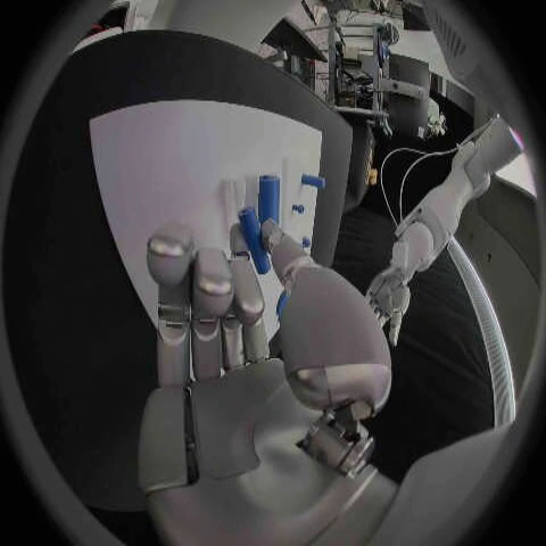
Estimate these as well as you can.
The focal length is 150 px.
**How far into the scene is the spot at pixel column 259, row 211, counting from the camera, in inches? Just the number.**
7.4

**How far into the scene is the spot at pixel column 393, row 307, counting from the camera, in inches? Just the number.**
10.8

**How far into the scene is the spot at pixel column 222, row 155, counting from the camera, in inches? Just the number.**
5.5

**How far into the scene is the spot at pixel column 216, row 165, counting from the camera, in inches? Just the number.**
5.4

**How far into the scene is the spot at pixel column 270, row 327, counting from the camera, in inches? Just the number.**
14.2

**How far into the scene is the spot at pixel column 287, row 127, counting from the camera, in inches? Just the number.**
7.8

